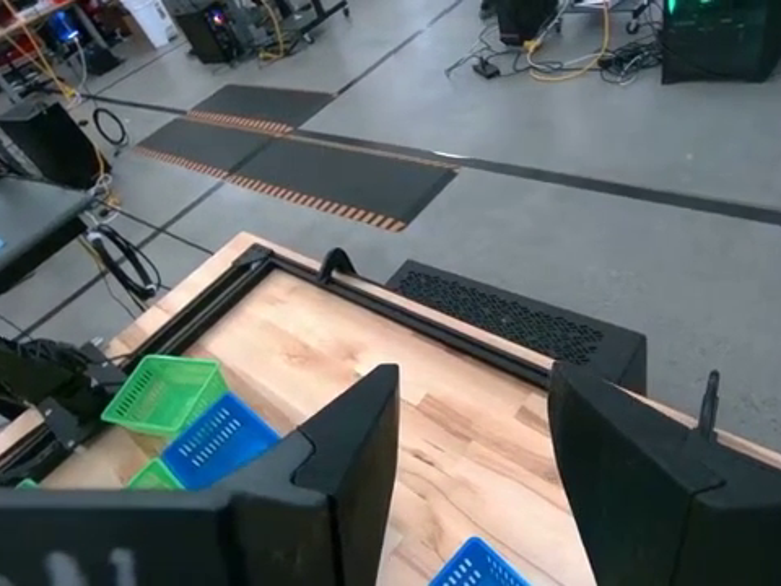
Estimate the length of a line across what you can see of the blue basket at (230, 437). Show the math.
Real size ≈ 12.6 cm
Opposite edges: (179, 481), (254, 414)
Apparent size = sqrt((254 - 179)^2 + (481 - 414)^2) = 101 px
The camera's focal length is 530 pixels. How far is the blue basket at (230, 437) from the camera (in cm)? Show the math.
Depth = focal length * real size / apparent size = 530 * 12.6 / 101 = 66.1 cm
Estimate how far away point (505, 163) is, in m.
2.696
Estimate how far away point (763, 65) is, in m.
2.498
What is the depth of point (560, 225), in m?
2.241
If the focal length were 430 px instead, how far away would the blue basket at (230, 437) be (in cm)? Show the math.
Depth = focal length * real size / apparent size = 430 * 12.6 / 101 = 53.6 cm
